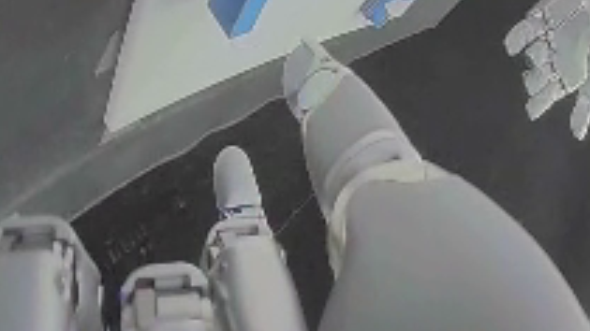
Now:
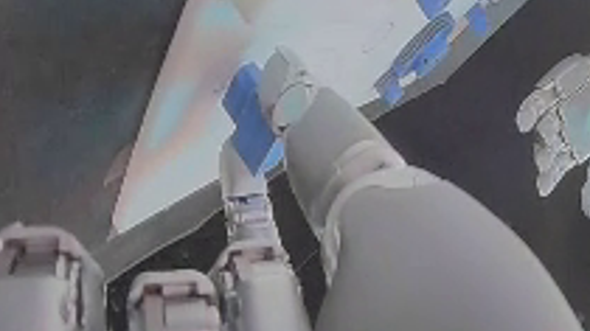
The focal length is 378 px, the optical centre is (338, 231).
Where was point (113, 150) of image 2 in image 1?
[104, 35]
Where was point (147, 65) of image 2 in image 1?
out of view
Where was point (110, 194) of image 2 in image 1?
[102, 88]
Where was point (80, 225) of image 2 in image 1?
[73, 126]
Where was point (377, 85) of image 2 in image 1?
[364, 8]
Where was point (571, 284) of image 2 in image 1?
[565, 230]
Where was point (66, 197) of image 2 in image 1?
[59, 83]
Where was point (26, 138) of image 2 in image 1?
[24, 7]
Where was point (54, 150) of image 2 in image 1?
[49, 24]
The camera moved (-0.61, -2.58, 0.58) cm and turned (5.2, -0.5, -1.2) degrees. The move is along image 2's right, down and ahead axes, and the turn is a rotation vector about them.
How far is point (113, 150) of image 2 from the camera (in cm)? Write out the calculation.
In image 1: (104, 35)
Lens distortion: too large to triangulate
Estimated depth ≈ 11.4 cm
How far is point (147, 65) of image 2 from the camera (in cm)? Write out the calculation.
In image 1: out of view, so can't triangulate
Estimated depth ≈ 9.6 cm
